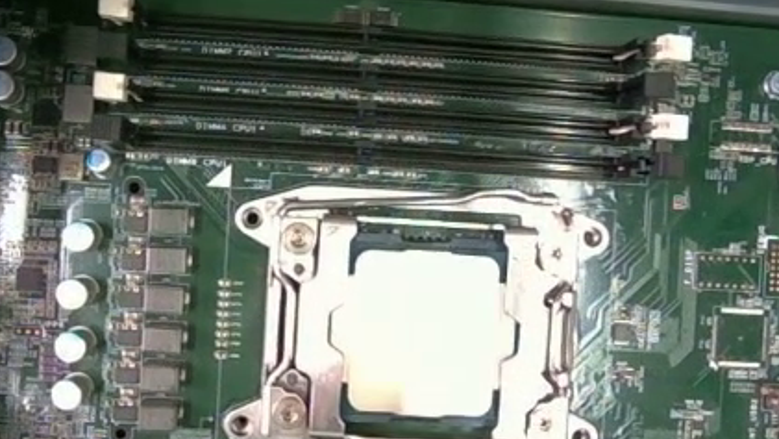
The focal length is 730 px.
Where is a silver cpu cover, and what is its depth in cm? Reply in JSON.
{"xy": [432, 336], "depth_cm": 19.3}
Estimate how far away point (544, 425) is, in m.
0.198
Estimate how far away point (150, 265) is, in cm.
19.0
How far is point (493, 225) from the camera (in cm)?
19.9
